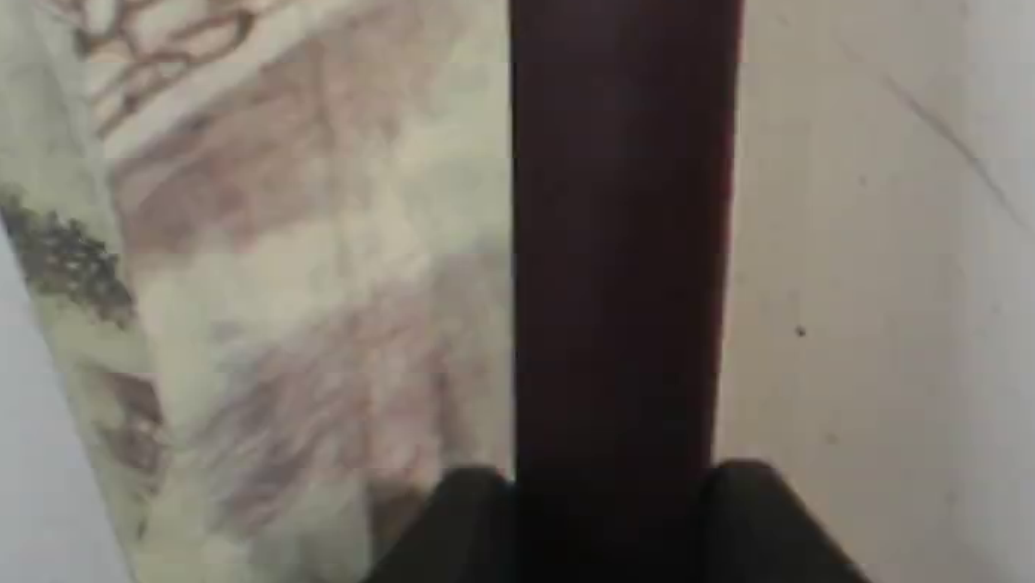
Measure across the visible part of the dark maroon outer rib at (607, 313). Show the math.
Physical size ≈ 1.5 cm
Edge pixels: (516, 313), (720, 313)
Apparent size = 720 - 516 = 204 px
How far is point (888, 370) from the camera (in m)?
0.14
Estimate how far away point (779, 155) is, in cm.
14.1
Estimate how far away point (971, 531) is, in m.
0.13
